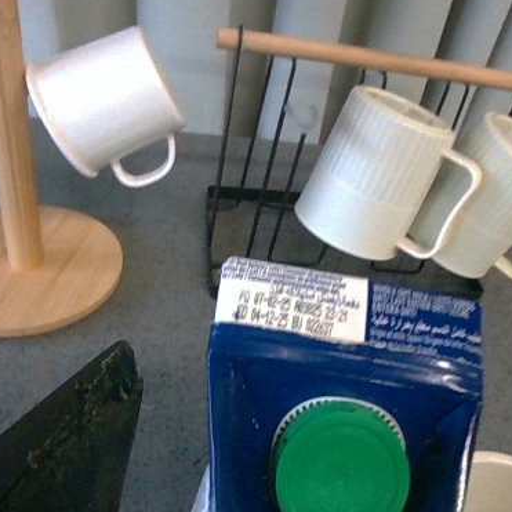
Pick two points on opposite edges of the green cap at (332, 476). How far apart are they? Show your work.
Physical size ≈ 3.1 cm
Edges: (268, 476), (410, 476)
Size in the image = 410 − 268 = 142 px
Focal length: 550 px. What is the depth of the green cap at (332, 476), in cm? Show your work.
Depth = focal length × physical size / size in the image = 550 × 3.1 / 142 = 12.0 cm
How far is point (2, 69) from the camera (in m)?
0.291
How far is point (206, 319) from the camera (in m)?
0.389
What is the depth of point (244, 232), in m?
0.470
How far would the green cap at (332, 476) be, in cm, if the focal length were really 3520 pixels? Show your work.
Depth = focal length × physical size / size in the image = 3520 × 3.1 / 142 = 76.8 cm
